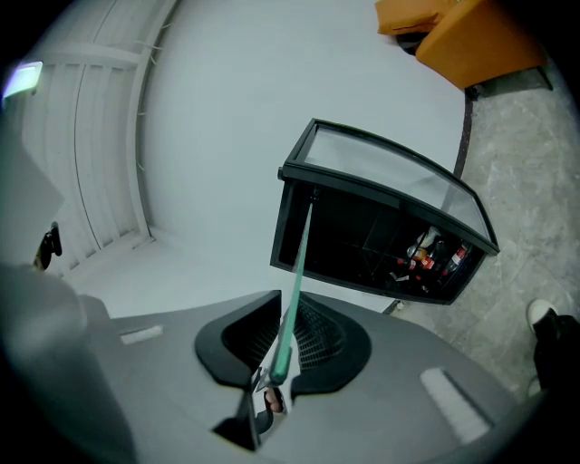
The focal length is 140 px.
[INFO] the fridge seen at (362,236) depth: 715 millimeters.
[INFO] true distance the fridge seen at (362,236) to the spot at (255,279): 942 millimeters.
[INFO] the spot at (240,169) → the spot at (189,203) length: 609 millimeters.
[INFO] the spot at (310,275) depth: 520 millimeters.
